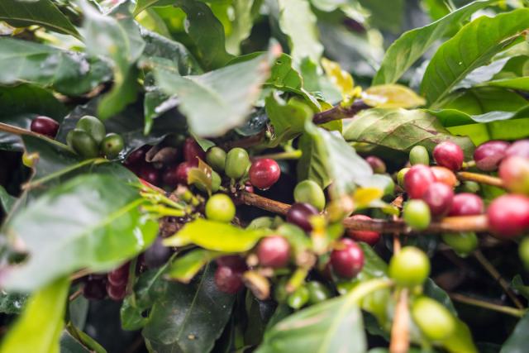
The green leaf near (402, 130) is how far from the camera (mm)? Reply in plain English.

The estimated depth of the green leaf near (402, 130) from the camera is 279 mm.

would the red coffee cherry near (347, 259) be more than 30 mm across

no

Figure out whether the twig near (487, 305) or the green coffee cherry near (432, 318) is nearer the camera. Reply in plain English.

Between the green coffee cherry near (432, 318) and the twig near (487, 305), the one that comes first in depth is the green coffee cherry.

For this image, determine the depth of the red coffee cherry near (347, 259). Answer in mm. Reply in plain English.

From the lens, the red coffee cherry near (347, 259) is about 226 mm away.

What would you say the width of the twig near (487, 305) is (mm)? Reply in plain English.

Edge to edge, the twig near (487, 305) spans 3 mm.

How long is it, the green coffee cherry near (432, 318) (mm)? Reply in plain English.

The longest side of the green coffee cherry near (432, 318) is approximately 16 mm.

